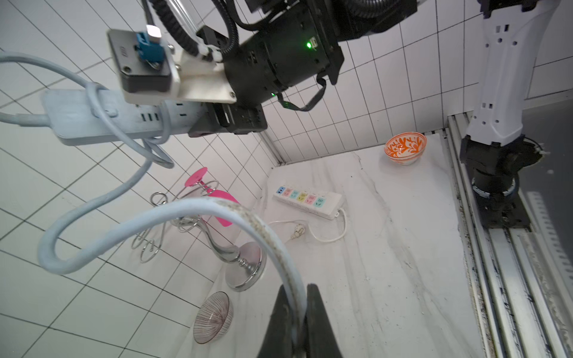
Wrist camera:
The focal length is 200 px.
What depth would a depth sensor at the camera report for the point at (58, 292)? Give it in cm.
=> I'd estimate 41.3 cm.
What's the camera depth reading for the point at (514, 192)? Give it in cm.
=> Roughly 41.2 cm.
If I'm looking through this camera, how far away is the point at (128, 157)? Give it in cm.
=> About 53.1 cm from the camera.
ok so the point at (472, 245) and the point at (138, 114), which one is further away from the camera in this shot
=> Looks like the point at (472, 245).
